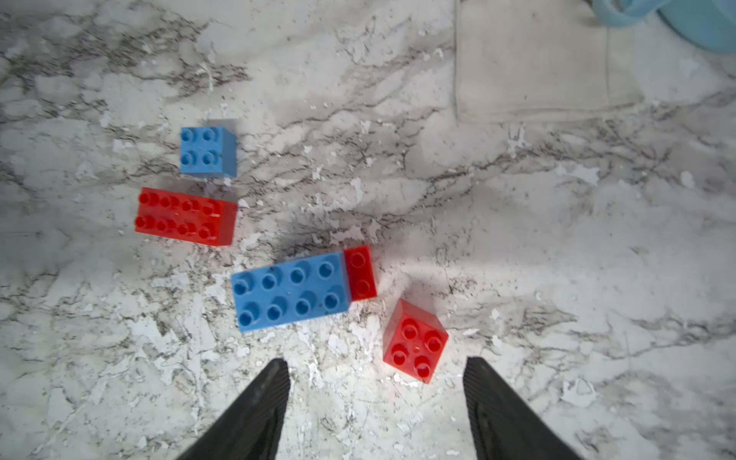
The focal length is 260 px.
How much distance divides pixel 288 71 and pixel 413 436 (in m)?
0.284

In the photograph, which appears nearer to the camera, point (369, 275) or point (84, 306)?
point (369, 275)

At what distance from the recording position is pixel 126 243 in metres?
0.210

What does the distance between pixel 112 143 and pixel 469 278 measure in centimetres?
30.7

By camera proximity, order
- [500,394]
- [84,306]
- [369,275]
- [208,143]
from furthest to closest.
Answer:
[84,306]
[208,143]
[369,275]
[500,394]

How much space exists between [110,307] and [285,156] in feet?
0.601

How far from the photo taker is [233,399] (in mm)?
203

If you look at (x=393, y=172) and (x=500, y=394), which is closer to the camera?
(x=500, y=394)

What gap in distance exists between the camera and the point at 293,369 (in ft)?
0.662

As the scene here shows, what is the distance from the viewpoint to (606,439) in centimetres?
19.1

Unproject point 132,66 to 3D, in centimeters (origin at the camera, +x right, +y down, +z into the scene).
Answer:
(-19.8, -12.6, 21.3)

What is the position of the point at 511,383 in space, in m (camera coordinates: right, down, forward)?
(0.107, 0.109, 0.195)

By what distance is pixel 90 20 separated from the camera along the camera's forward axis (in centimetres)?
21.6

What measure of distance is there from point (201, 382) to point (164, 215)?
12.5 cm

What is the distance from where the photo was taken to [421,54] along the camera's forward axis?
0.670 feet

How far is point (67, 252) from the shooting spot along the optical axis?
0.695 ft

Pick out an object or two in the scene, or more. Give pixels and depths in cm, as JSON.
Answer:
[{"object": "small red brick", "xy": [413, 340], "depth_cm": 15.7}, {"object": "long blue brick", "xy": [291, 291], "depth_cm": 14.5}, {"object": "long red brick", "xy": [183, 217], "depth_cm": 19.0}]

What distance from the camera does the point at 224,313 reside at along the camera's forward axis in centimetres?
20.5
